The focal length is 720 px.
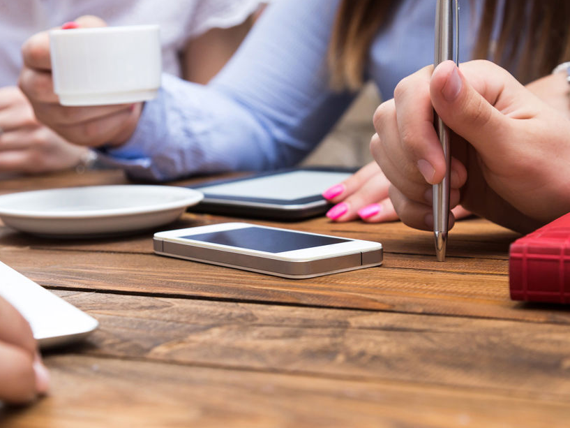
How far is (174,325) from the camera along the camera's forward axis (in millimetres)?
404

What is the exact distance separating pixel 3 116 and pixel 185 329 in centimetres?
110

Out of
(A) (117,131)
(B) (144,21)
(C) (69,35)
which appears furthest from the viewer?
(B) (144,21)

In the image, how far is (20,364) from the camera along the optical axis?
29 cm

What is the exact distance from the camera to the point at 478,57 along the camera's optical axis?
0.96 m

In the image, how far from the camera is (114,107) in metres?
1.00

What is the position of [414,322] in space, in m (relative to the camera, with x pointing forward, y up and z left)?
(0.40, -0.06, -0.07)

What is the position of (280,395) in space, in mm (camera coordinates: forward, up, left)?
(303, -76, 2)

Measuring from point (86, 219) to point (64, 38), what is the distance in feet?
0.86

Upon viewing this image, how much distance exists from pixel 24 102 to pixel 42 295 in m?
1.05

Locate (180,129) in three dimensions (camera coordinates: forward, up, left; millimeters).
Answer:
(1156, 136, 169)

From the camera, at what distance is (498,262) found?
0.54m

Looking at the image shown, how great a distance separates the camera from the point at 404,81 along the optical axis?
1.76ft

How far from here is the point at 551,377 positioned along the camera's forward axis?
31 centimetres

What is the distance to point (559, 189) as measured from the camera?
1.81 ft

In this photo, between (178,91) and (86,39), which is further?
(178,91)

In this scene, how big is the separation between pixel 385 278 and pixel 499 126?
0.14 metres

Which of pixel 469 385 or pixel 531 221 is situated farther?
pixel 531 221

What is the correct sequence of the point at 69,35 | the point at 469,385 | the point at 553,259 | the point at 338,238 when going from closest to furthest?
the point at 469,385, the point at 553,259, the point at 338,238, the point at 69,35

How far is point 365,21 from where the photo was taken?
1.15 metres

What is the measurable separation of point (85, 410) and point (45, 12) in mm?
1651

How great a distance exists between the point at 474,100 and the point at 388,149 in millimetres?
107

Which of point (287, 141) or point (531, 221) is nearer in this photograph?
point (531, 221)
